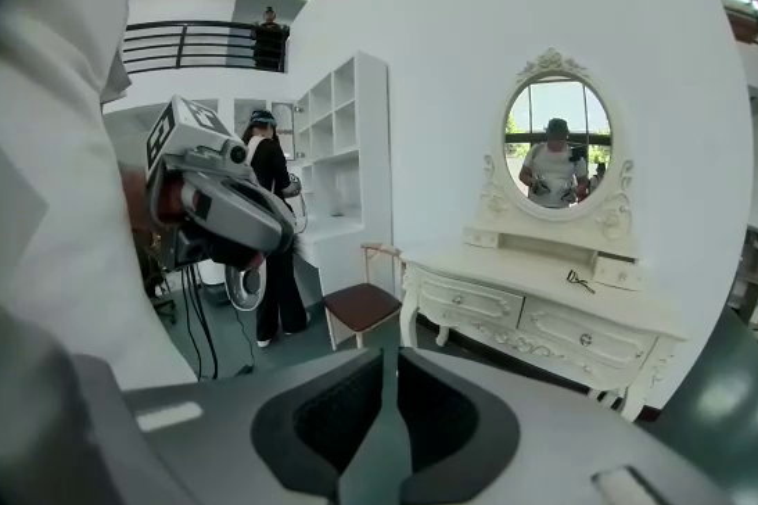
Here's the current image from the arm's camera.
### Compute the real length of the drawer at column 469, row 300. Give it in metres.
0.377

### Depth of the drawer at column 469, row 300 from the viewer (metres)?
0.698

